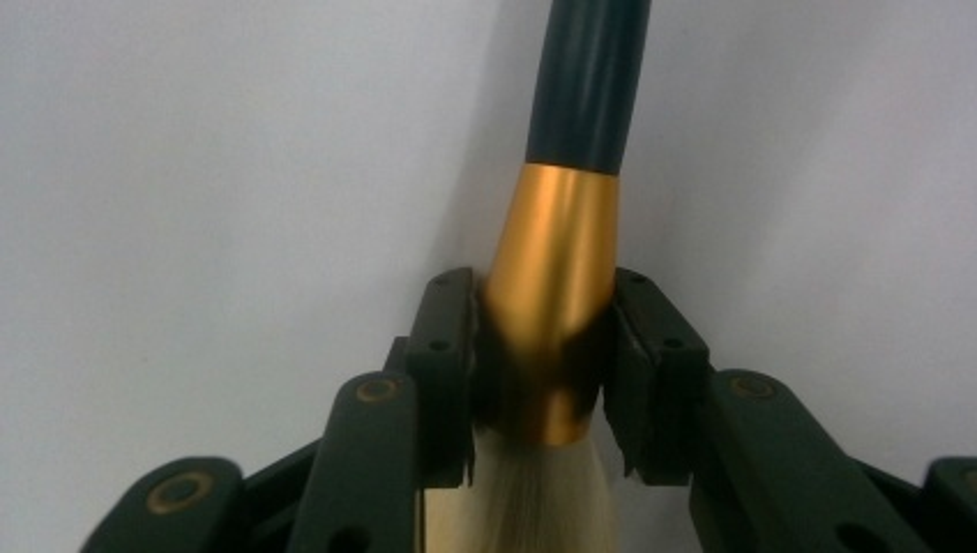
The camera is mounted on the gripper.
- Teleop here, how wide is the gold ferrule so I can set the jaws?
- 0.019 m
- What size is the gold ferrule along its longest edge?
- 0.040 m
